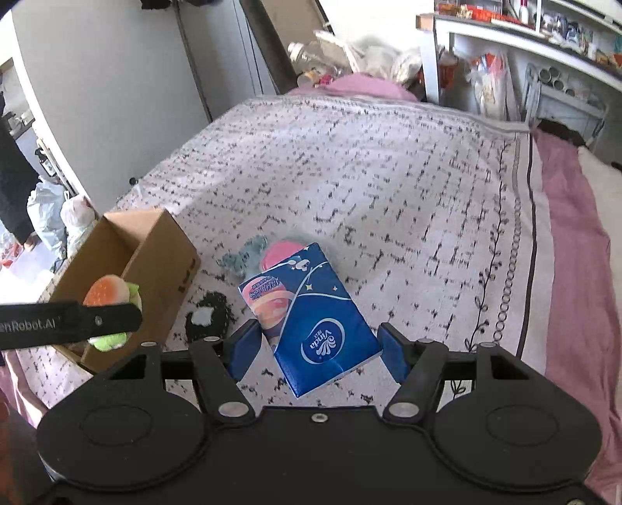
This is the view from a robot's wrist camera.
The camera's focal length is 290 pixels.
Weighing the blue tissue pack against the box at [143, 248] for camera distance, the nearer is the blue tissue pack.
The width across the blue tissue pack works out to 43 millimetres.
